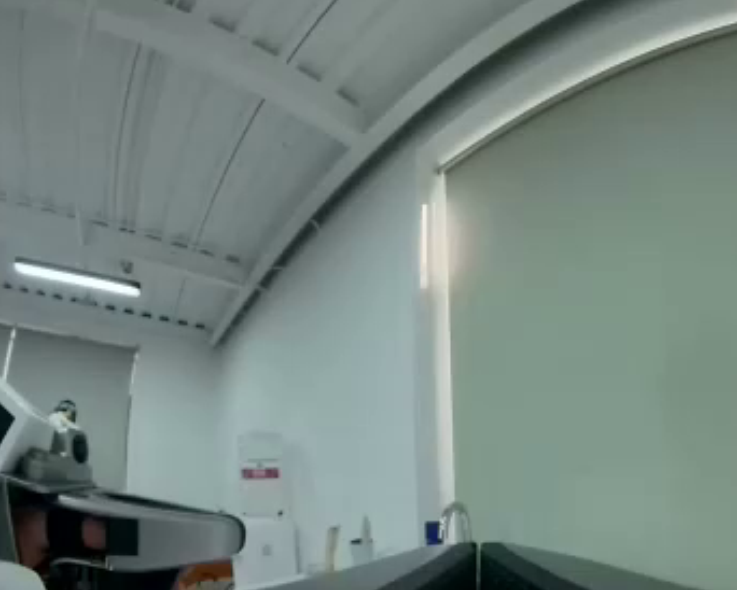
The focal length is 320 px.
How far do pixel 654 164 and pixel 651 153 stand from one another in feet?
0.159

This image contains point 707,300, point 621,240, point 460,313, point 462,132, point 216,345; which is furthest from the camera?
point 216,345

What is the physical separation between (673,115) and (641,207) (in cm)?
40.0

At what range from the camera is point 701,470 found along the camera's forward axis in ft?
1.276

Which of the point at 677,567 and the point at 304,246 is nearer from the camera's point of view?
the point at 677,567

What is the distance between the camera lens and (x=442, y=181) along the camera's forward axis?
1604 millimetres

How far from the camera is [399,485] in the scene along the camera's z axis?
3.199 ft

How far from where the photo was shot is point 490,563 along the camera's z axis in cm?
7.3

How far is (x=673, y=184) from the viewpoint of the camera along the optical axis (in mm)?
687

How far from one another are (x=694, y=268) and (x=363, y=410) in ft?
4.055

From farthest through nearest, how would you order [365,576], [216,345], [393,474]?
[216,345] → [393,474] → [365,576]

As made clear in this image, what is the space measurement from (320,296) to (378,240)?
553mm

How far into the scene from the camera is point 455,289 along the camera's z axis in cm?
127.2

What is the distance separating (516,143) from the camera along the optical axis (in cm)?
130.0

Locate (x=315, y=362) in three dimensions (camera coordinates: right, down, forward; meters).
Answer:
(-0.286, 0.348, 1.770)

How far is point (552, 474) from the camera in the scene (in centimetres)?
68.9

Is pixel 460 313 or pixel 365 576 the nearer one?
pixel 365 576

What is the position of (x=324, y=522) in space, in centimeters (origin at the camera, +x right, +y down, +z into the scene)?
(-26.6, 99.5, 130.2)

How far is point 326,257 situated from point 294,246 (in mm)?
711

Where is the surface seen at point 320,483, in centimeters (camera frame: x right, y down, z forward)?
(-27.3, 85.0, 141.0)

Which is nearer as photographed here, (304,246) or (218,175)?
(218,175)

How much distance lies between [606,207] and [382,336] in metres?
0.935

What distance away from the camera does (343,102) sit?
5.522 feet
